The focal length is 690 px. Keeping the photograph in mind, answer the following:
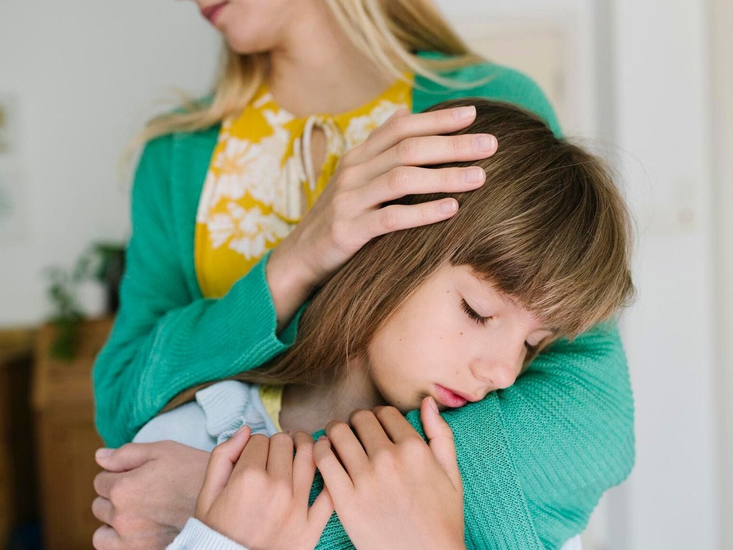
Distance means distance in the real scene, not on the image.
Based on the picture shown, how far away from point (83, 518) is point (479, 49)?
3.30m

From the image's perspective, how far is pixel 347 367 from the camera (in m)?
0.94

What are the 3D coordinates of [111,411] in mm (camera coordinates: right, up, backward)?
(-363, -194, -987)

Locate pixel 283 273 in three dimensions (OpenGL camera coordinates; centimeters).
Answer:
(-10, 0, -85)

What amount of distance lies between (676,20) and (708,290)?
1.19m

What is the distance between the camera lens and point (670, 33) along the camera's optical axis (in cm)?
300

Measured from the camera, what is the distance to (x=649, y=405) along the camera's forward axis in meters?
3.09

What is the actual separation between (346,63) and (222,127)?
23 cm

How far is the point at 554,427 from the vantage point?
2.66 feet

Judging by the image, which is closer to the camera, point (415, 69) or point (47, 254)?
point (415, 69)

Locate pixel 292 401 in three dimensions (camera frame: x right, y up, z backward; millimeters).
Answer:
(-107, -183, -1002)

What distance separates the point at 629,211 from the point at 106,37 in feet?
13.2

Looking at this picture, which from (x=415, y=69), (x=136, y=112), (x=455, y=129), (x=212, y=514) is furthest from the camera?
(x=136, y=112)

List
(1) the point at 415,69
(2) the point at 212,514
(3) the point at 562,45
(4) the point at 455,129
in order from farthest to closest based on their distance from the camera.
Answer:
1. (3) the point at 562,45
2. (1) the point at 415,69
3. (4) the point at 455,129
4. (2) the point at 212,514

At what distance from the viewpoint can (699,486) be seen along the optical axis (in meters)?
3.07

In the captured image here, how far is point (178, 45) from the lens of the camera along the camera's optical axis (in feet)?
13.9

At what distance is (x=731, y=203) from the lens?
2870 mm

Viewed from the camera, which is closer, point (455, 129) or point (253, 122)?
point (455, 129)

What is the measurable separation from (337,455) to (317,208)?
0.30 m

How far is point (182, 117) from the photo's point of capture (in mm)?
1139

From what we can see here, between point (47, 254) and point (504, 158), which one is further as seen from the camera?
point (47, 254)

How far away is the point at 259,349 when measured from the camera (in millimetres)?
849

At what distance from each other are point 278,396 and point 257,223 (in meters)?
0.27
